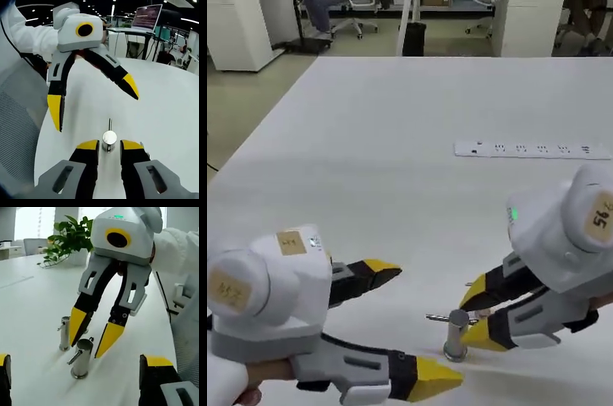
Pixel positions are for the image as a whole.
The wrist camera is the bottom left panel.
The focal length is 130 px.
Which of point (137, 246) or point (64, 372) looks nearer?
point (137, 246)

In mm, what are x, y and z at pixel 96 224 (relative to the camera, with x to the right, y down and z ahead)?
(1, -84, 116)

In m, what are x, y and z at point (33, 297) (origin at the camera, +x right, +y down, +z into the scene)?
(-0.199, -0.025, 0.356)

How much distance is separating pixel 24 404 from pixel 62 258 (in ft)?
2.640

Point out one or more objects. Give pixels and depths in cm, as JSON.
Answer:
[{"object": "potted plant", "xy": [68, 240], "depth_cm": 75.8}]

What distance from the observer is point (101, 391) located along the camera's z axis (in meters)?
0.156

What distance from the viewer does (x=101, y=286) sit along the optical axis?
0.170 metres

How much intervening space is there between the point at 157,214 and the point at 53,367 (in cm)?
24.4

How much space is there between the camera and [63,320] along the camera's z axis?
0.185 metres

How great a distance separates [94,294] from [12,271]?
2.122ft

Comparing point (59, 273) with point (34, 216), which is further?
point (34, 216)

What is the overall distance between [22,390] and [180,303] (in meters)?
1.685

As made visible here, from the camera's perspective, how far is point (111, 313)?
0.499ft

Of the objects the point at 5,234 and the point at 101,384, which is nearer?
the point at 101,384

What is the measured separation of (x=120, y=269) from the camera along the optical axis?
18.0 centimetres

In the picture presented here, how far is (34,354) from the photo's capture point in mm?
187

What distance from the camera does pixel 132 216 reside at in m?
0.105

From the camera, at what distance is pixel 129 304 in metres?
0.152
